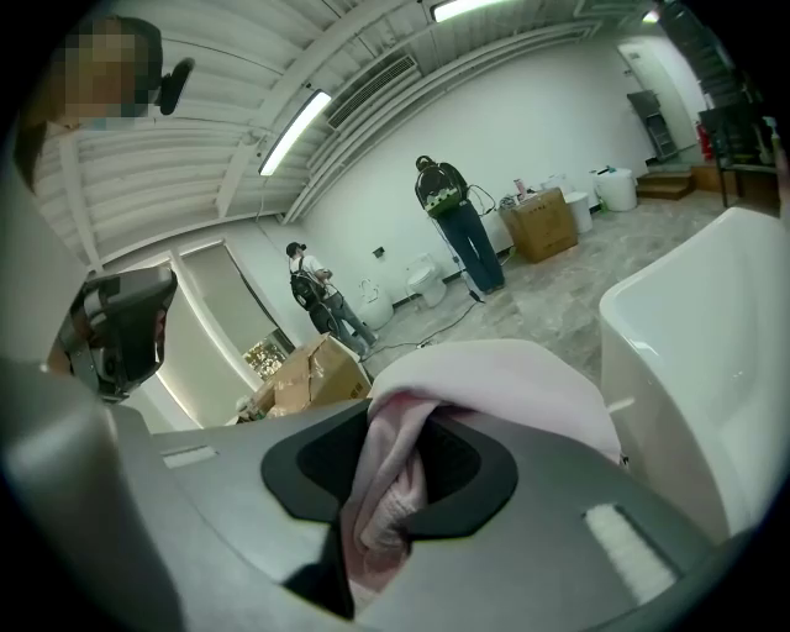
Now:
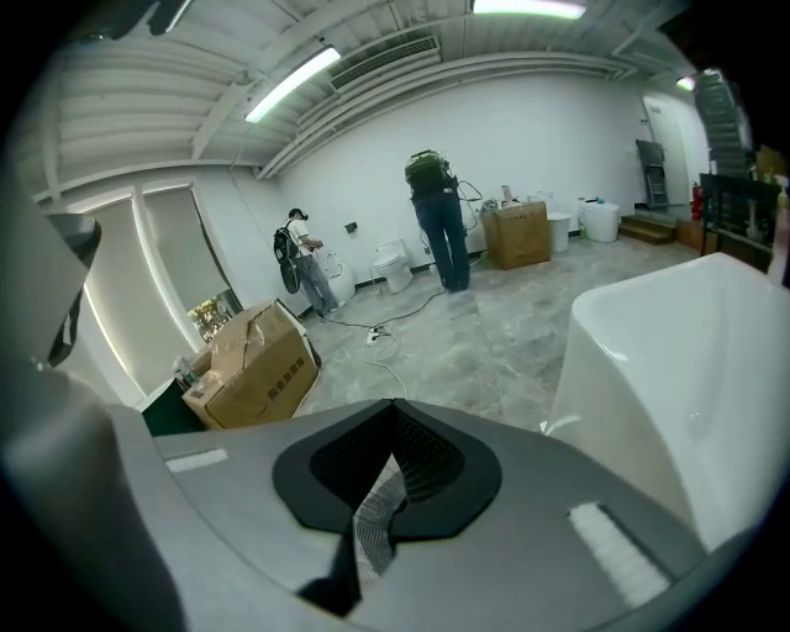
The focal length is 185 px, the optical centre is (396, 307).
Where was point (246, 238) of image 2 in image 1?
[284, 280]
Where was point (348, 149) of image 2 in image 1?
[360, 180]
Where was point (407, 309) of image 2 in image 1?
[449, 320]
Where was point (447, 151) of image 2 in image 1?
[452, 159]
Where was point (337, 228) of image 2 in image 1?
[366, 256]
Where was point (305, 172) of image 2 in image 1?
[325, 209]
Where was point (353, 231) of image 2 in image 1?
[381, 255]
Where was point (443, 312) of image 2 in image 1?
[485, 318]
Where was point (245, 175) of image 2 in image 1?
[271, 224]
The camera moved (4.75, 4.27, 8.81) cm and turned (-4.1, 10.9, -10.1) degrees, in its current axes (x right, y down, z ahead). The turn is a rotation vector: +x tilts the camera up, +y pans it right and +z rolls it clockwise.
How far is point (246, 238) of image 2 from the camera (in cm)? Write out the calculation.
In image 1: (284, 280)
Lens distortion: too large to triangulate
Depth ≈ 213.2 cm
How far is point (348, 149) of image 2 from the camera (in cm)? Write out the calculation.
In image 1: (360, 180)
Lens distortion: too large to triangulate
Depth ≈ 220.6 cm
